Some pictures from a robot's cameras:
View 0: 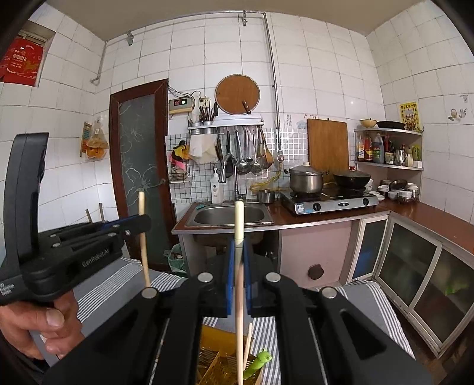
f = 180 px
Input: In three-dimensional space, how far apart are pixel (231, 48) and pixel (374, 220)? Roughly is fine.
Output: approx. 1.8 metres
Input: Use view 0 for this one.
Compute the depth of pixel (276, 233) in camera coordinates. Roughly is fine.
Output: approx. 1.0 metres
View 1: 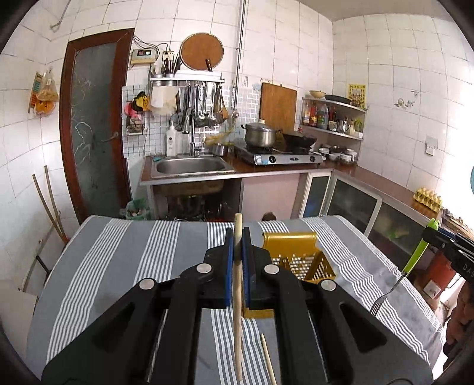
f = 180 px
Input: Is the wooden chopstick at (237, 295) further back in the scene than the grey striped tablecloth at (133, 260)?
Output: no
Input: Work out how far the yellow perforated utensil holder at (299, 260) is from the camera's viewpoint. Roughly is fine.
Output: approx. 0.3 metres
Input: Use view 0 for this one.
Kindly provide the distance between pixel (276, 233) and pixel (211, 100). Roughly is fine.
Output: approx. 1.1 metres
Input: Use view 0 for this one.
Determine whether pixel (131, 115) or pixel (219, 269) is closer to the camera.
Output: pixel (219, 269)
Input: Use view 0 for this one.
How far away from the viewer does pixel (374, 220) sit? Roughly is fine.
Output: approx. 1.0 metres
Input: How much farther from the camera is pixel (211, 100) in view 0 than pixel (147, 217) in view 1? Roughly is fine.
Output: 0.2 metres
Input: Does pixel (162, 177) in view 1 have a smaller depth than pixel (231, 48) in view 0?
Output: yes
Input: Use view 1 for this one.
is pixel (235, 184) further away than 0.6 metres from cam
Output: yes
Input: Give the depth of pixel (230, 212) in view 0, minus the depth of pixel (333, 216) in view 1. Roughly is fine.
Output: 0.6 metres
